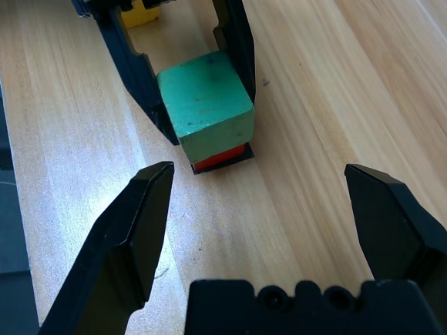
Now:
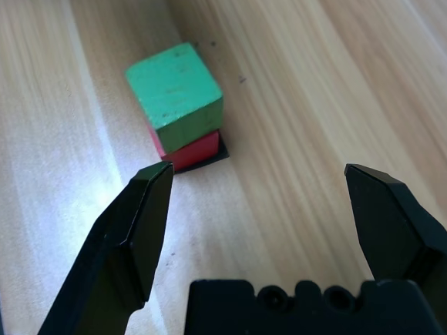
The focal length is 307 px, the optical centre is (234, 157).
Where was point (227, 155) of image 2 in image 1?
[252, 155]
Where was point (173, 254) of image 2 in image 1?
[200, 249]
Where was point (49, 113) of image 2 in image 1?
[81, 112]
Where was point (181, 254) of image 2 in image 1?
[207, 250]
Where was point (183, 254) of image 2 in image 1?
[209, 250]
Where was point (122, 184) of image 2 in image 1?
hidden
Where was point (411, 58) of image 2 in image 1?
[429, 65]
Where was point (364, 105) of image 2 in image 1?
[384, 109]
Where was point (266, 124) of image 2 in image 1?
[289, 126]
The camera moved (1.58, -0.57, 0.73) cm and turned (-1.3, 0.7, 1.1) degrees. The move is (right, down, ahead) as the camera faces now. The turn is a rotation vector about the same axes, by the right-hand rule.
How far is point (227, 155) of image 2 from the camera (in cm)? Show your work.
Match in image 1: (252, 155)
Lens distortion: small
Corrected for the turn = (252, 155) rotated by (1.3, -0.7, -1.1) degrees = (248, 148)
Parallax in x = 248 - 227 = 21 px
Pixels from centre = 248 - 234 = 14 px
Depth = (focal length * move right - pixels from centre * move ahead) / parallax = (307 * 1.58 - 14 * 0.73) / 21 = (485.06 - 10.22) / 21 = 474.84 / 21 = 22.6 cm
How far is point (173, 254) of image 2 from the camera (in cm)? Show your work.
Match in image 1: (200, 249)
Lens distortion: small
Corrected for the turn = (200, 249) rotated by (1.3, -0.7, -1.1) degrees = (198, 242)
Parallax in x = 198 - 173 = 25 px
Pixels from centre = 198 - 234 = -36 px
Depth = (focal length * move right - pixels from centre * move ahead) / parallax = (307 * 1.58 - (-36) * 0.73) / 25 = (485.06 - (-26.28)) / 25 = 511.34 / 25 = 20.5 cm
